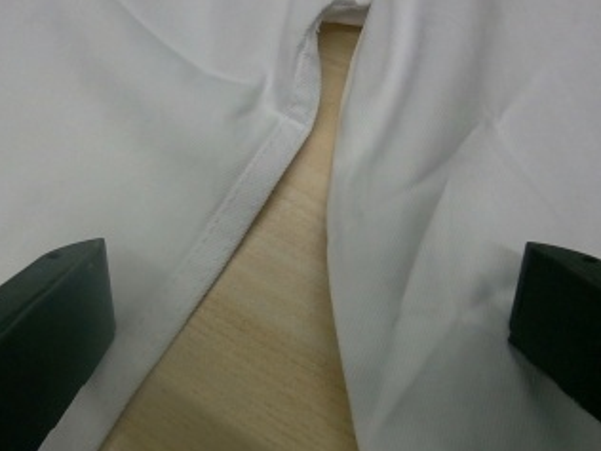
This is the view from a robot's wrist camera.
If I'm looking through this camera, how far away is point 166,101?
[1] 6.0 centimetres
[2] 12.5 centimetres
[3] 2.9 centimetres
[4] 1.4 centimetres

[2]

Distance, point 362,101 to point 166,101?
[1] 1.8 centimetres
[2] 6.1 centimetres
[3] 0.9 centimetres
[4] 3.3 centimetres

[2]

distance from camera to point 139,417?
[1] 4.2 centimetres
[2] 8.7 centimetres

[2]

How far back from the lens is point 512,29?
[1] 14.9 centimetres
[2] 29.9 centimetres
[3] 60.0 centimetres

[1]

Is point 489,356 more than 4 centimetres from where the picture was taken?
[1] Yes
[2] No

[1]

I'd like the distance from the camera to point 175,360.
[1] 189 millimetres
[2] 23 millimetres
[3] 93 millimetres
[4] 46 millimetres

[3]

